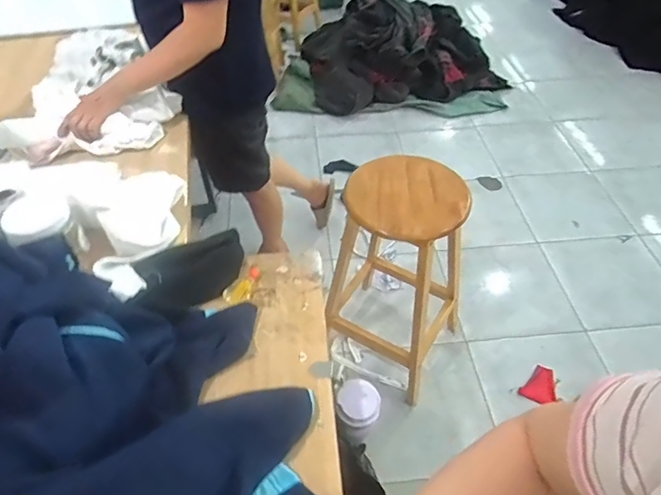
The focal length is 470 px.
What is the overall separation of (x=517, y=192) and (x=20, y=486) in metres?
1.879

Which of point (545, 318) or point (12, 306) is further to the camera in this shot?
point (545, 318)

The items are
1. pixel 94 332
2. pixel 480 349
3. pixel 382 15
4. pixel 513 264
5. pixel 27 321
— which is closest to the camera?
pixel 27 321

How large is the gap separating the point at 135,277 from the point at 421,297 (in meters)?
0.691

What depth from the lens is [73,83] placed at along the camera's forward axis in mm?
1057

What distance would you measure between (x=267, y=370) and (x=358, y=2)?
222.2cm

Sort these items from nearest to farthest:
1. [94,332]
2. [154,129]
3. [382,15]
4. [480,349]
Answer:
[94,332] → [154,129] → [480,349] → [382,15]

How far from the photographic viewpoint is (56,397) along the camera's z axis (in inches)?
16.85

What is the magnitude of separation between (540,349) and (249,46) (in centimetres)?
120.0

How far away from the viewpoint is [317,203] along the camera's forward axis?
1.729 metres

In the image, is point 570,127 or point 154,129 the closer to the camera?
point 154,129

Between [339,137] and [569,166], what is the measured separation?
1035 mm

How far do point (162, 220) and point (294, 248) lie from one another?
39.43 inches

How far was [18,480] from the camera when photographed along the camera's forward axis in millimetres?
382

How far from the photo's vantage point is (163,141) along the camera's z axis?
3.374 ft

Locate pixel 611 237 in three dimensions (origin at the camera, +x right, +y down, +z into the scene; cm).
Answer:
(102.5, -3.5, 173.5)

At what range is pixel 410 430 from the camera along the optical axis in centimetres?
134.0

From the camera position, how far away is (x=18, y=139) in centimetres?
95.7

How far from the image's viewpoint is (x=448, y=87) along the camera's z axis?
7.784 ft

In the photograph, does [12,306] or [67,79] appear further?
[67,79]

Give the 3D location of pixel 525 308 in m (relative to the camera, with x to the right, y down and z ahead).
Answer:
(0.650, 0.204, 1.586)

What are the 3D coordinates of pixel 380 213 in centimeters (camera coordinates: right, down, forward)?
(10.8, -7.2, 101.9)

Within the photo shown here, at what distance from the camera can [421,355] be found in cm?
127.2
